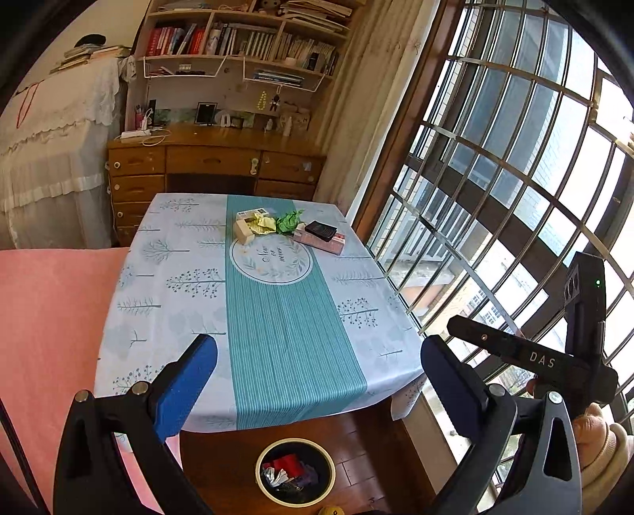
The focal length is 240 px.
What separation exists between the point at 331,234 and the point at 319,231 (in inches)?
1.30

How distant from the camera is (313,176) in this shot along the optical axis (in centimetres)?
129.1

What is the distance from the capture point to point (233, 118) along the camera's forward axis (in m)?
1.272

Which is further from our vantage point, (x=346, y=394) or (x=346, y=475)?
(x=346, y=475)

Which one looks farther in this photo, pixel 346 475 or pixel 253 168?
pixel 253 168

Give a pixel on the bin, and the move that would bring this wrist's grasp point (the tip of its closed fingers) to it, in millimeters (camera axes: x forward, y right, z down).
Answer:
[295,471], offset (494, -70, 668)

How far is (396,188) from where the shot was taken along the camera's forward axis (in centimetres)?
112.6

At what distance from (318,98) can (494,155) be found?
1.136m

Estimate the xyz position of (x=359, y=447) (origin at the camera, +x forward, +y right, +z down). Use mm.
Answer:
(836, 192, 778)

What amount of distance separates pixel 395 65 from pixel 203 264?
101.6 centimetres

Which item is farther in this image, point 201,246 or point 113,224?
point 113,224

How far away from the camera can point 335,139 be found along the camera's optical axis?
3.482 feet

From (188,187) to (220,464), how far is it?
1.270 metres

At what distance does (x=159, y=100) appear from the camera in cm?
101.6

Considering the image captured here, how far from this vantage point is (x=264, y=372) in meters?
0.369

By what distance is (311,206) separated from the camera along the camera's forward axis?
846mm

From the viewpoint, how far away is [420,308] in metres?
1.010

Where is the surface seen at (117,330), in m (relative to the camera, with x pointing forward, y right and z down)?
(0.316, -0.352, 0.112)
